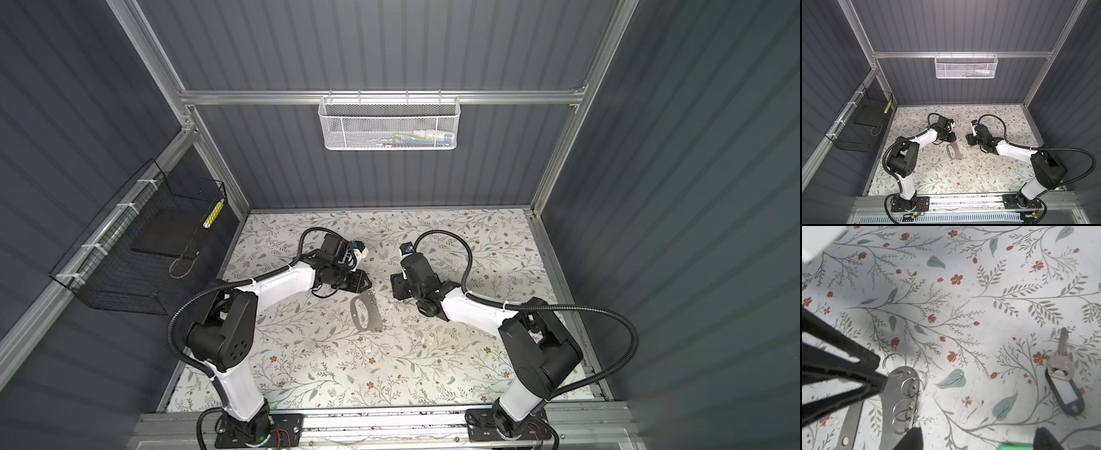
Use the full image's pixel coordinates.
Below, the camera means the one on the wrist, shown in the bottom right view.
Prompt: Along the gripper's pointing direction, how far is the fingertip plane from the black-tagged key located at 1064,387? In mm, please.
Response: 79 mm

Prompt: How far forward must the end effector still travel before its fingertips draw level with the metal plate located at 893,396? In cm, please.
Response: 9.6 cm

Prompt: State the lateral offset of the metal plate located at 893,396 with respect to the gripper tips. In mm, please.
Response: 92 mm to the left

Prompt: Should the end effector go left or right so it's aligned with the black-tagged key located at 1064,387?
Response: Right

